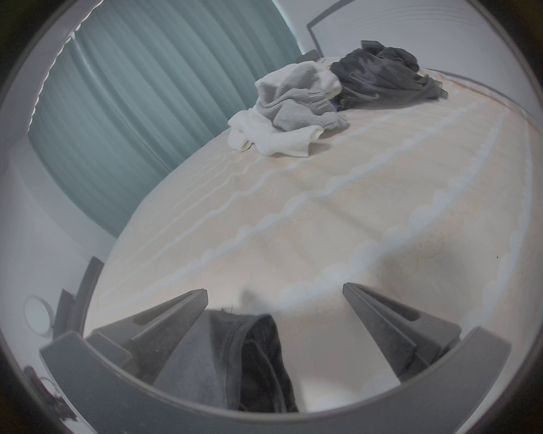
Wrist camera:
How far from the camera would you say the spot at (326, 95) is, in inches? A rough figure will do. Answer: 9 inches
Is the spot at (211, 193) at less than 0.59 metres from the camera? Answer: yep
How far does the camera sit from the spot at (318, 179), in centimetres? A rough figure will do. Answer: 15 centimetres
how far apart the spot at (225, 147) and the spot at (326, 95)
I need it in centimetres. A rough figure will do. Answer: 37 centimetres
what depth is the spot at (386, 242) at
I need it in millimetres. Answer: 82 millimetres
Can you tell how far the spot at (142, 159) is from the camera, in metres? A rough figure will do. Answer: 1.16 metres
